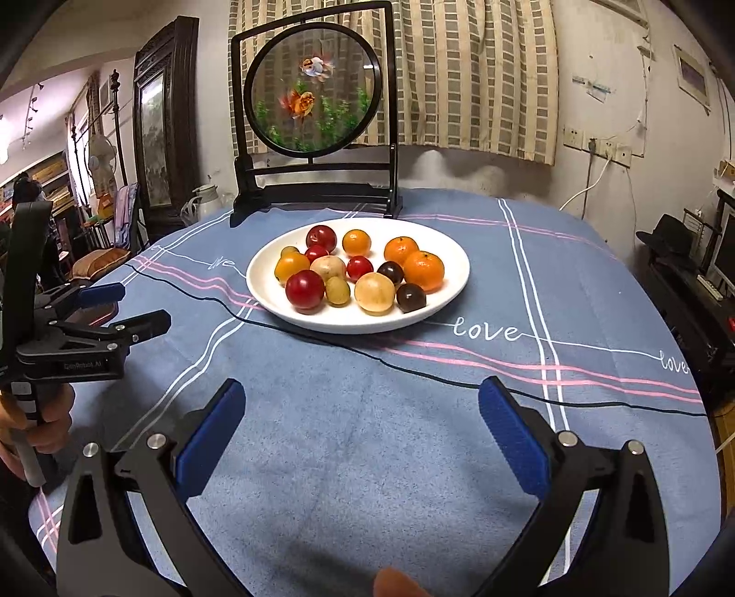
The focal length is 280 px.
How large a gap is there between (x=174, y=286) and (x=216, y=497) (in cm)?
31.8

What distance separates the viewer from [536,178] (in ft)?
2.94

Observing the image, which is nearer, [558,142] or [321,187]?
[321,187]

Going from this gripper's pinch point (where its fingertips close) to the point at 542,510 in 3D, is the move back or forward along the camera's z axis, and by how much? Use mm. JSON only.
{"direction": "back", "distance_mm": 89}

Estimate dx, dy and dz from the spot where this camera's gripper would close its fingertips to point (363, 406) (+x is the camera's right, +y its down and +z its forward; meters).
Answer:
(-0.002, 0.040, 0.066)

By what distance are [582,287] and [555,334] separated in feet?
0.40

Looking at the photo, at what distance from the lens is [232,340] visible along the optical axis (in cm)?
26.1

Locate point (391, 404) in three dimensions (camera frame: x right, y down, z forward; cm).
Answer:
(1.9, 7.5, 19.2)

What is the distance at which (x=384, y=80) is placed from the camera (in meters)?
0.40

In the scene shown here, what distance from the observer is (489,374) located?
205mm

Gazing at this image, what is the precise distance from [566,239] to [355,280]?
384 millimetres

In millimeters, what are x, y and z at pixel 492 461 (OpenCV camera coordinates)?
(83, 105, 147)

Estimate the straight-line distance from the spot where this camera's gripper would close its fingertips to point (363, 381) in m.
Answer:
0.08

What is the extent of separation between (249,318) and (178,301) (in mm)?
130

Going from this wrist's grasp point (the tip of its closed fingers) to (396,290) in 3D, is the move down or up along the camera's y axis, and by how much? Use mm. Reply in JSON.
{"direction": "up", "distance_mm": 47}

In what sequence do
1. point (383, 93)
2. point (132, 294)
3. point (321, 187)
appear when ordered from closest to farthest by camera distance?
point (132, 294), point (383, 93), point (321, 187)

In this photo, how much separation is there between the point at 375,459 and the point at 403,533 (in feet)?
0.18

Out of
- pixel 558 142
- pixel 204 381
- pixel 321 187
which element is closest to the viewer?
pixel 204 381

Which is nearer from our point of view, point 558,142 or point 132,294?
point 132,294

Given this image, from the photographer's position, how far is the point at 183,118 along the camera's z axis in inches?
43.59

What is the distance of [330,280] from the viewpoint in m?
0.28

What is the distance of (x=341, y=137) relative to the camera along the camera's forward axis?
47.8 cm

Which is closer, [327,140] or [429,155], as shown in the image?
[327,140]

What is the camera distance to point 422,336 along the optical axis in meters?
0.26

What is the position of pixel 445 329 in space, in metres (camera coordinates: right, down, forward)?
(0.077, 0.028, 0.261)

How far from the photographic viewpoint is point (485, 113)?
0.79m

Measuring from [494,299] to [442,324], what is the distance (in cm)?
7.5
